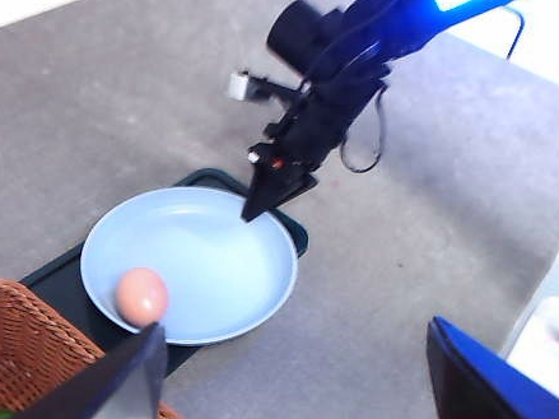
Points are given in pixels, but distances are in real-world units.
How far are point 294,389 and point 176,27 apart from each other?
0.614 m

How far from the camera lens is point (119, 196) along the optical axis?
25.50 inches

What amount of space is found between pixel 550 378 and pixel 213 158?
0.438m

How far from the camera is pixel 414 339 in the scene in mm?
565

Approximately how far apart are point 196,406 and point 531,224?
1.488 ft

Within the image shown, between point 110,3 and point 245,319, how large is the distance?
61.9 centimetres

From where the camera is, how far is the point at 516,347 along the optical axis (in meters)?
0.573

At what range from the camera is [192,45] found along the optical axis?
875mm

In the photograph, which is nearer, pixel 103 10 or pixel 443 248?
pixel 443 248

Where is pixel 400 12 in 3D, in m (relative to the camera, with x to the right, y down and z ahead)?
(0.095, -0.155, 0.448)

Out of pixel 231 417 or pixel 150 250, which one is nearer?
pixel 231 417

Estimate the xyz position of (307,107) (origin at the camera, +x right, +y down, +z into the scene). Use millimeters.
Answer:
(26, -93, 523)

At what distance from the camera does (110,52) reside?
833mm

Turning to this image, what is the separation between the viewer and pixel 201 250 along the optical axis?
60.5 centimetres

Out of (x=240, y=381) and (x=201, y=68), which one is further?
(x=201, y=68)

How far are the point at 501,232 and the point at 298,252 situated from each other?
0.254 metres

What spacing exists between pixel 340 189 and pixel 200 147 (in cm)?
18.2

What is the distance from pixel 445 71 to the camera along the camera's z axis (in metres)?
0.918

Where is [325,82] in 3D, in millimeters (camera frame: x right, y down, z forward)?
(40, -112, 502)

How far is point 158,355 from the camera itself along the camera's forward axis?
11.8 cm

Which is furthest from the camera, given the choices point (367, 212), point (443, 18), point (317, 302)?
point (367, 212)

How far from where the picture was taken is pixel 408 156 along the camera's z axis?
29.95 inches

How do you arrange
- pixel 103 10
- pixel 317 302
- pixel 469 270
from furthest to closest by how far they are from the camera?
pixel 103 10
pixel 469 270
pixel 317 302
